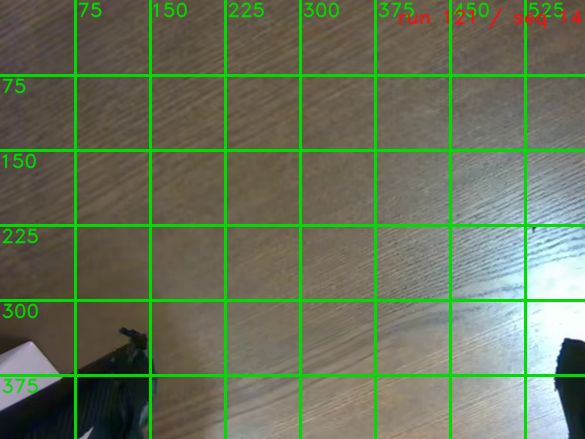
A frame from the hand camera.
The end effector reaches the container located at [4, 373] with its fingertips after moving 8.4 inches left, 4.7 inches down and 4.3 inches forward.
